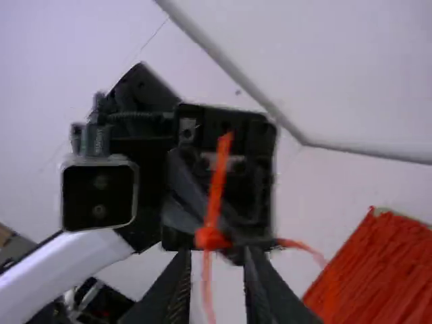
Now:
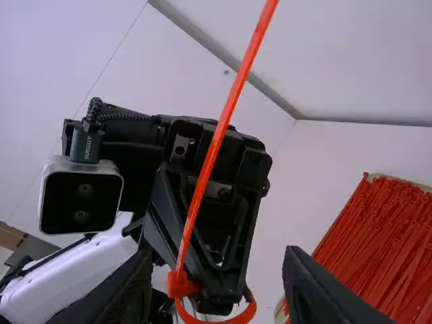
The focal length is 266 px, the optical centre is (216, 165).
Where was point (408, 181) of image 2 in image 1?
[417, 219]
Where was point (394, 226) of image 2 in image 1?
[400, 265]
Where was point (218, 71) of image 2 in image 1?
[229, 90]
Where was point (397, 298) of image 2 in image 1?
out of view
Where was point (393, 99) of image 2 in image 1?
[404, 134]
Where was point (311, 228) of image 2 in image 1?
[311, 258]
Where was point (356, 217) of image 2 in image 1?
[360, 251]
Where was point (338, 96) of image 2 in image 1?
[348, 126]
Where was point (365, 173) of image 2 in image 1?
[371, 207]
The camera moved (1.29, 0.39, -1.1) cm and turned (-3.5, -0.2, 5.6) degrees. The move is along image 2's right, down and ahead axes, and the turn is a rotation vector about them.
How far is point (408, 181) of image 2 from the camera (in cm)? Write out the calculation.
Same point in image 1: (417, 219)
Lens distortion: small
With the camera's turn undone = (417, 219) rotated by (3.5, 0.2, -5.6) degrees = (420, 183)
Shift in x = 420 − 408 = 12 px
Pixels from centre = 420 − 216 = 204 px
Depth = (focal length × move right − pixels from centre × move ahead) ÷ shift = (266 × 1.29 − 204 × (-1.1)) ÷ 12 = (343.14 − (-224.4)) ÷ 12 = 567.54 ÷ 12 = 47.3 cm
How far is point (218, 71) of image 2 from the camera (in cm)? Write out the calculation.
Same point in image 1: (229, 90)
Lens distortion: small
With the camera's turn undone = (229, 90) rotated by (3.5, 0.2, -5.6) degrees = (222, 71)
Shift in x = 222 − 218 = 4 px, too small to triangulate
Depth by eye ≈ 83.9 cm
